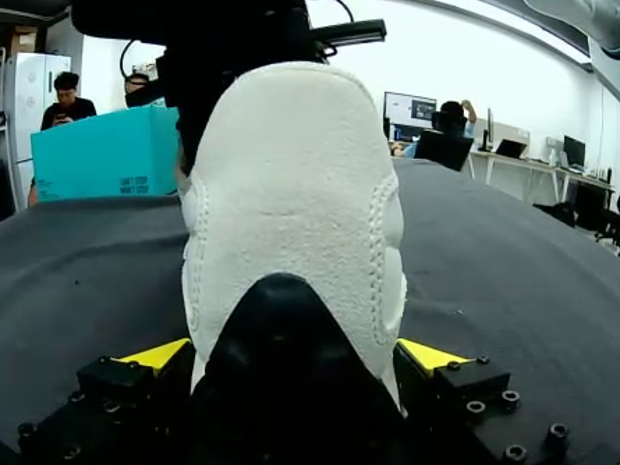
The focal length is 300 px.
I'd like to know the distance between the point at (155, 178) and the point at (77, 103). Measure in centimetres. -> 224.9
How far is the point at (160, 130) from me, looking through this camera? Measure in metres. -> 0.375
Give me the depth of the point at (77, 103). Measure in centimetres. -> 162.0
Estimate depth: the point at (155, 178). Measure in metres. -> 0.374
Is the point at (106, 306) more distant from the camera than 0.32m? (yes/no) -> no
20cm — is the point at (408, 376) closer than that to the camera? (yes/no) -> yes
